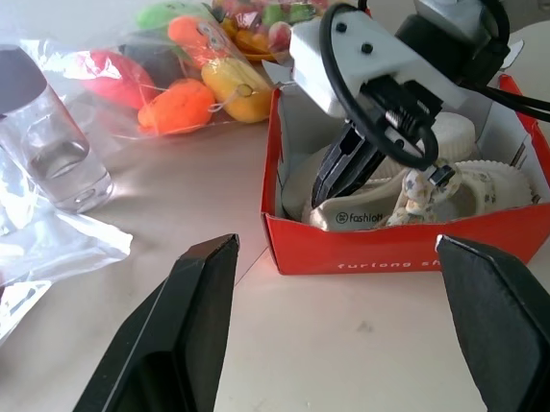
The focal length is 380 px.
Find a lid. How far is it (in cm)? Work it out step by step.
Position in the image: (22, 79)
Edges: (23, 51), (23, 106)
Apparent size = 106 - 51 = 55 px
True size ≈ 3.8 cm
Distance = focal length · true size / apparent size = 380 · 3.8 / 55 = 26.3 cm
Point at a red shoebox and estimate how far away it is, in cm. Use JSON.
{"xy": [510, 137], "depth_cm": 28.4}
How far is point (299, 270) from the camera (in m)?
0.277
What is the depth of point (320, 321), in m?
0.262
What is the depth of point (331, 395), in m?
0.233
